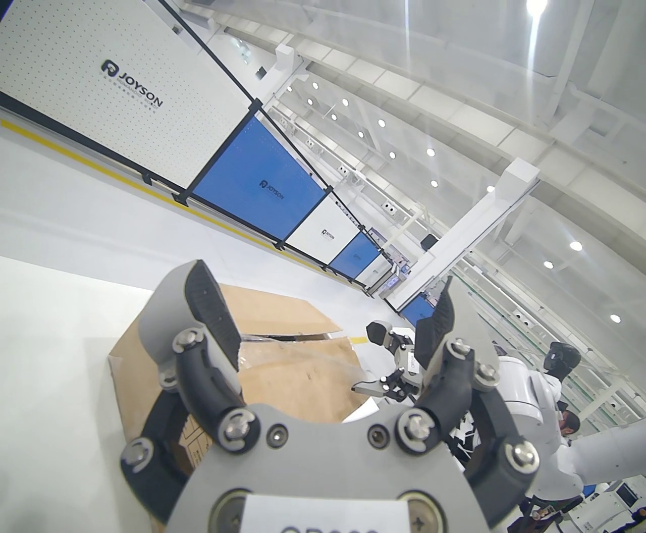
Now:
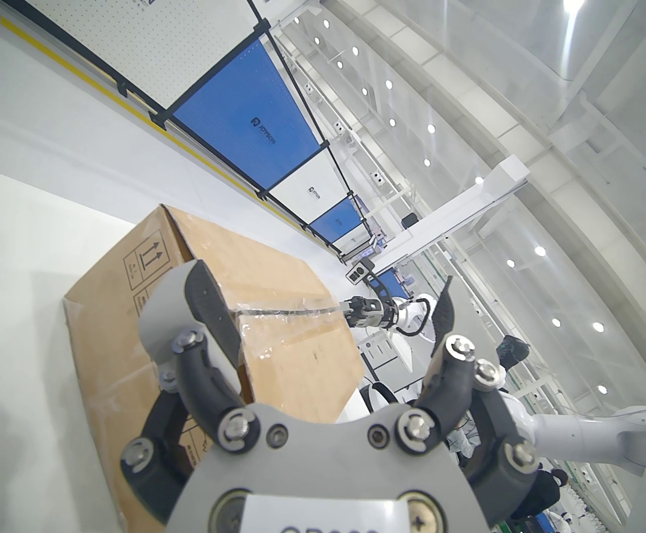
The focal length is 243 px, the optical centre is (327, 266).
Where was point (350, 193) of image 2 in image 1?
[362, 227]
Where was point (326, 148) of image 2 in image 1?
[331, 192]
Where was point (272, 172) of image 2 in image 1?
[286, 224]
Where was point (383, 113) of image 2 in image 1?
[382, 149]
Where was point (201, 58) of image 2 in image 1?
[209, 142]
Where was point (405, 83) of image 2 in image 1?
[396, 118]
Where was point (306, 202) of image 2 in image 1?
[321, 244]
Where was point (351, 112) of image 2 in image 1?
[352, 155]
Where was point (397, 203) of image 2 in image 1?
[413, 227]
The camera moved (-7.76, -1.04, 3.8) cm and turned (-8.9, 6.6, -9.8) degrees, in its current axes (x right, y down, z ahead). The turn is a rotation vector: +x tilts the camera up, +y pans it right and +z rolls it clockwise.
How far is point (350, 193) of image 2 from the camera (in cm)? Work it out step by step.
Same point in image 1: (362, 227)
Lens distortion: small
Without the rotation = (362, 227) rotated by (8.9, -6.6, 9.8) degrees = (344, 192)
Parallax in x = 344 - 350 = -6 px, too small to triangulate
Estimated depth ≈ 392.5 cm
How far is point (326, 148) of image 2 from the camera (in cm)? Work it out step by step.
Same point in image 1: (331, 192)
Lens distortion: small
Without the rotation = (331, 192) rotated by (8.9, -6.6, 9.8) degrees = (319, 148)
Parallax in x = 319 - 326 = -7 px, too small to triangulate
Estimated depth ≈ 295.0 cm
